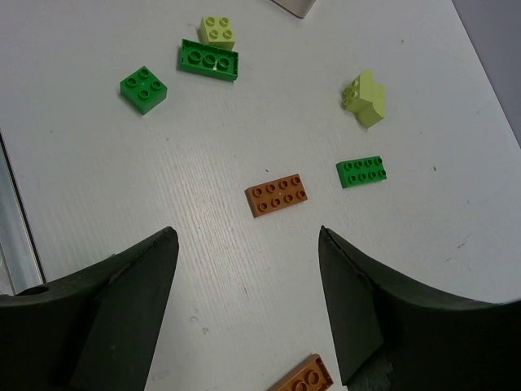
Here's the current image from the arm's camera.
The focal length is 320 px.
**What lateral direction should the gripper take to approach the small green brick at (361, 171)?**
right

**Considering the orange lego at (269, 197) and the lime brick at (364, 95), which is farther from the gripper's fingertip position?**
the lime brick

**In the image, to move the small green brick at (361, 171) to the lime brick at (364, 95), is the direction down or up?**
up

